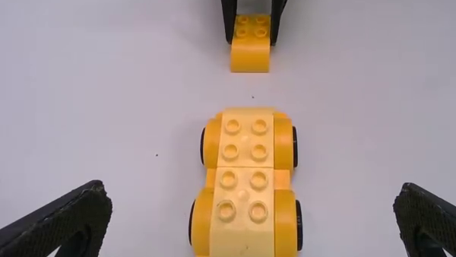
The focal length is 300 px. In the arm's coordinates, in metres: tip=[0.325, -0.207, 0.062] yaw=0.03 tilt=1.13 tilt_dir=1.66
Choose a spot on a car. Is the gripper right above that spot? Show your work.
Car: at (245, 188)
Going straight down, the gripper lands at: (268, 239)
Gap right in the image ≈ -0.010 m
Gap up in the image ≈ 0.024 m
Image right, in the arm's axes = (cos(yaw), sin(yaw)) = (cos(0.03), sin(0.03)) = (1.000, 0.030)
Image up, in the arm's axes = (-sin(yaw), cos(yaw)) = (-0.030, 1.000)
Move = gap right × image right + gap up × image up = -0.010 × (1.000, 0.030) + 0.024 × (-0.030, 1.000) = (-0.011, 0.024) m
New position = tip + move = (0.325, -0.207) + (-0.011, 0.024) = (0.314, -0.183) m
Length of the move = √((-0.011)² + 0.024²) = 0.026 m
Lined up (within 0.02 m)? 0.026 ≥ 0.02, so no
